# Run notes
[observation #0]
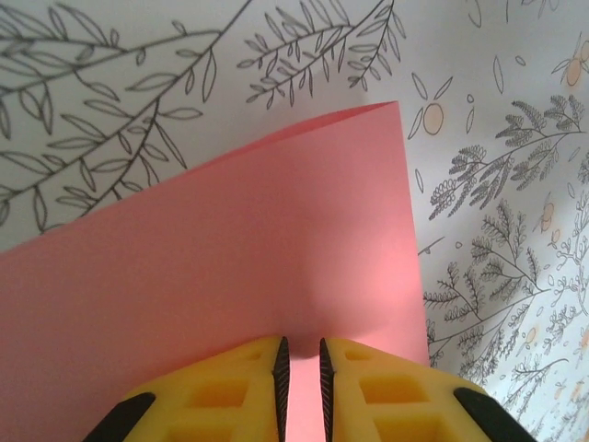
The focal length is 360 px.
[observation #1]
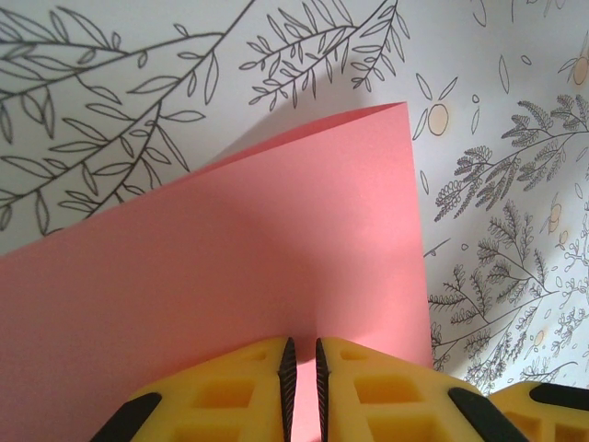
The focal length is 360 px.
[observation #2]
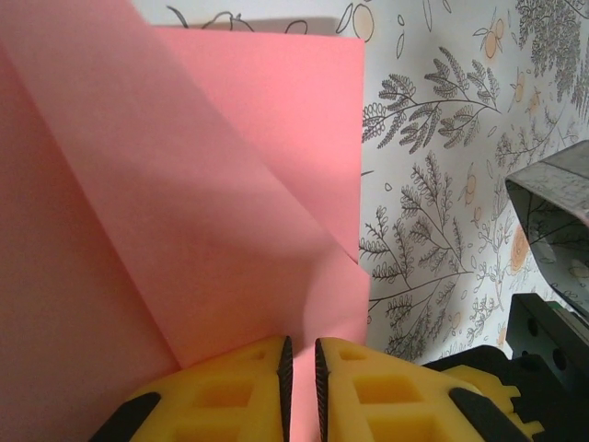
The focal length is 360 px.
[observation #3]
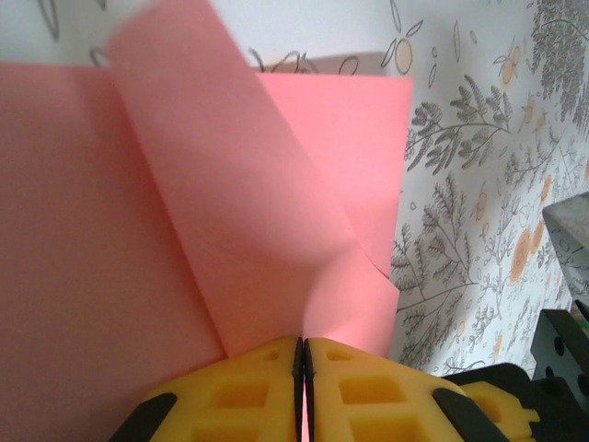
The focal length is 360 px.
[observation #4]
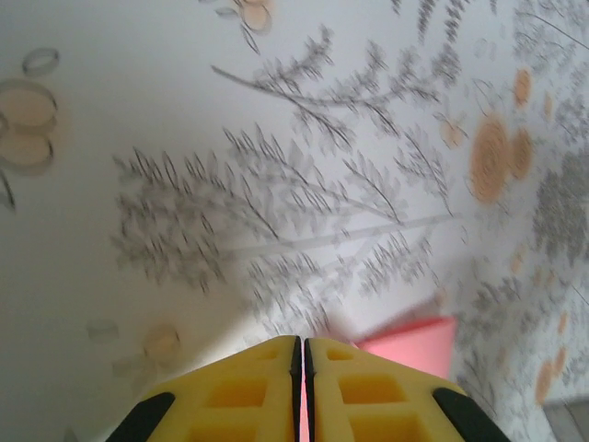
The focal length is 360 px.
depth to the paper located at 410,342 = 0.153 meters
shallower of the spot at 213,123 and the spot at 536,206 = the spot at 213,123
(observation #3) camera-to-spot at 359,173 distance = 0.102 meters
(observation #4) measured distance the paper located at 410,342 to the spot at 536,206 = 0.159 meters
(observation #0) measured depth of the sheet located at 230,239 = 0.076 meters
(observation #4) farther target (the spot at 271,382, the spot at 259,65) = the spot at 259,65
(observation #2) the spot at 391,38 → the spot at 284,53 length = 0.045 meters
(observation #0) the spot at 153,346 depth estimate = 0.072 meters
